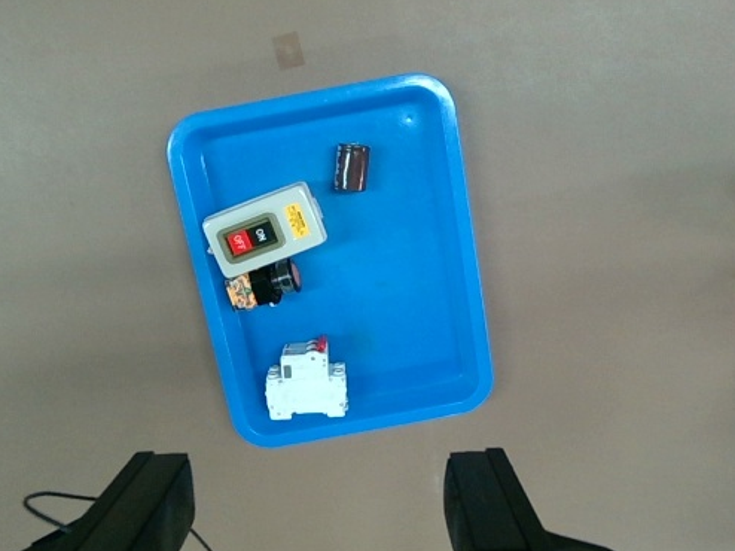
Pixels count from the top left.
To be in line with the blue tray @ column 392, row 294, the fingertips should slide 4.6 cm right.
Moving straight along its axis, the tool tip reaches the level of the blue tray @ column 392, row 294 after 41.7 cm.
